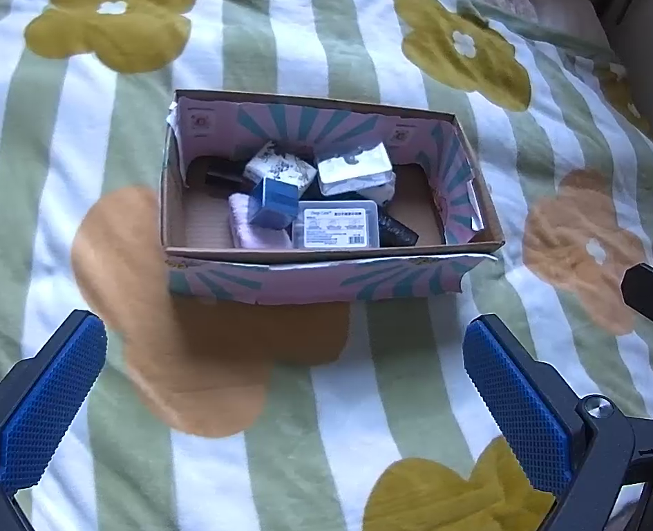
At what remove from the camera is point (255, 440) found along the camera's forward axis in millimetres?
360

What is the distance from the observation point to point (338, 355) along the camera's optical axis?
0.423 metres

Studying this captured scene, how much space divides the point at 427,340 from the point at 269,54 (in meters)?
0.399

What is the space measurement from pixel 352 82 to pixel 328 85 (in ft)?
0.110

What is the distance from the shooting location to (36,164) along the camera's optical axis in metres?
0.378

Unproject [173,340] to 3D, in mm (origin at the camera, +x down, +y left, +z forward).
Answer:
(72, 139, 374)

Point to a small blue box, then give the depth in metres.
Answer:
[272, 200], 0.389 metres

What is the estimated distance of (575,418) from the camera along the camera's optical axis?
0.239 ft

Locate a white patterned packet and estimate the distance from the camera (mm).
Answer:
(279,167), 430 mm

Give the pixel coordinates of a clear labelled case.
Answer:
(337,225)

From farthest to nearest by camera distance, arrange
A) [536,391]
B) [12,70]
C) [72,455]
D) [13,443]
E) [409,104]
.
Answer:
1. [409,104]
2. [12,70]
3. [72,455]
4. [536,391]
5. [13,443]

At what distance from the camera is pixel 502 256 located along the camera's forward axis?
0.533m

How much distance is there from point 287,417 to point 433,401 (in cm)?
15.1

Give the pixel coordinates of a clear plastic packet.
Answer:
(354, 166)

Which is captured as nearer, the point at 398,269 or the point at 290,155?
the point at 398,269

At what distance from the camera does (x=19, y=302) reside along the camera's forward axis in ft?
1.077

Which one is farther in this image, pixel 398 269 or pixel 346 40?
pixel 346 40

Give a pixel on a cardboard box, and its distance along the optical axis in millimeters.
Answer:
[320, 280], 373 millimeters

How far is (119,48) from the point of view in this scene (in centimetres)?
44.2

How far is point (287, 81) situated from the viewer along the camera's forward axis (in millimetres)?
506

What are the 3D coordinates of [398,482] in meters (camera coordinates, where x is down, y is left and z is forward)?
(0.205, -0.070, 0.362)

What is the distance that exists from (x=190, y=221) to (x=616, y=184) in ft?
2.223
